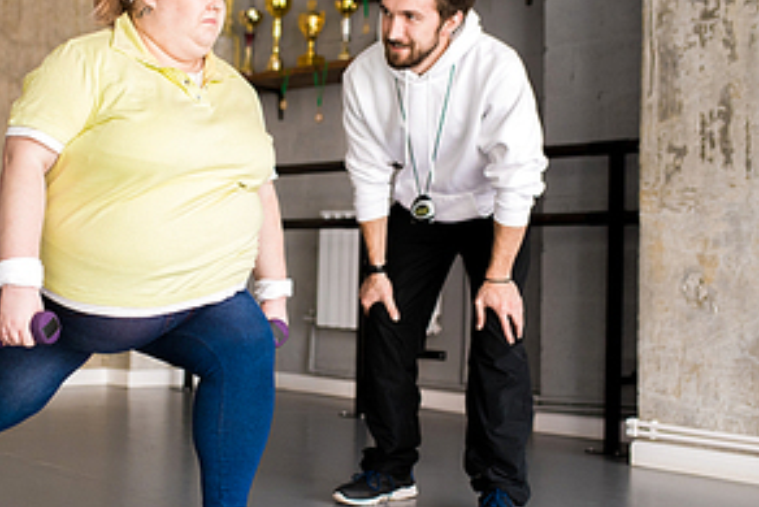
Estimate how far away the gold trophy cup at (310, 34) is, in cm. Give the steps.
Edges: (312, 0), (310, 66)
Real size: about 35.1 cm
Size in pixels = sqrt((312 - 310)^2 + (66 - 0)^2) = 66 px
Focal length: about 1120 px
Distance = focal length * real size / size in pixels = 1120 * 35.1 / 66 = 595.6 cm
